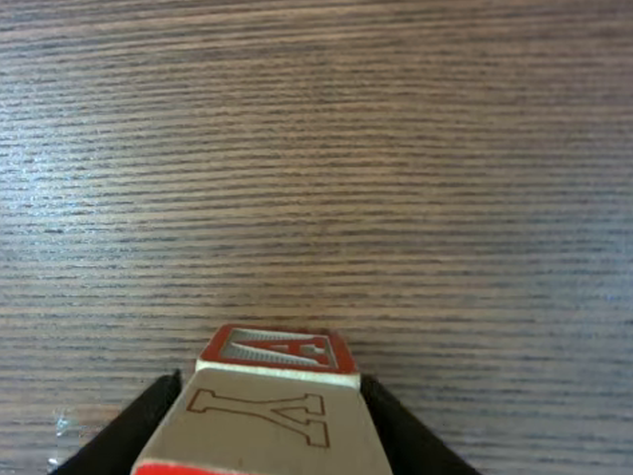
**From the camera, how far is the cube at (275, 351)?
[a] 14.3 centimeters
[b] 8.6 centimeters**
b

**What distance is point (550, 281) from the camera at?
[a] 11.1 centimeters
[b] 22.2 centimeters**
a

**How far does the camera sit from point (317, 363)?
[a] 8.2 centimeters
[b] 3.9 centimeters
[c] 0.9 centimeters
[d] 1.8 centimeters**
a

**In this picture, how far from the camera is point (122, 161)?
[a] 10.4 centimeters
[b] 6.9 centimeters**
a

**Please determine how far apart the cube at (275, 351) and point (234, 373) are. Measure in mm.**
13 millimeters

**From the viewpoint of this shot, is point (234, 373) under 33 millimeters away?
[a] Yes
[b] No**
b

